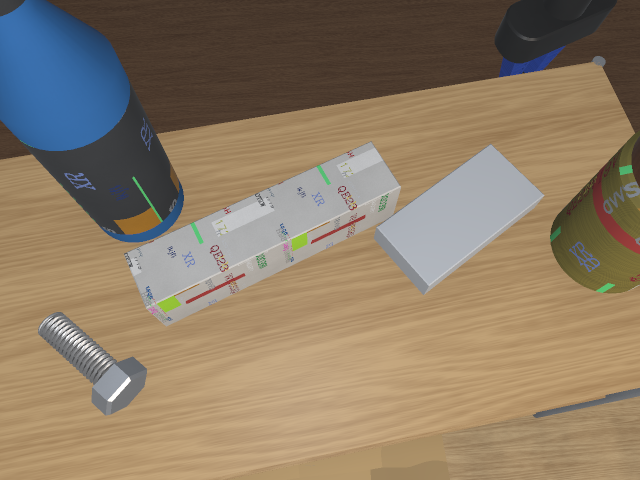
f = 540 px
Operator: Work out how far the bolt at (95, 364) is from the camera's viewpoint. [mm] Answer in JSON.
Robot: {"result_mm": 339}
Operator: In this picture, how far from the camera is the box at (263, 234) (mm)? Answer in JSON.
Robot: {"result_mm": 345}
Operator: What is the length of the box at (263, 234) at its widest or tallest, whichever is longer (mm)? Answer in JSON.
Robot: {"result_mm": 178}
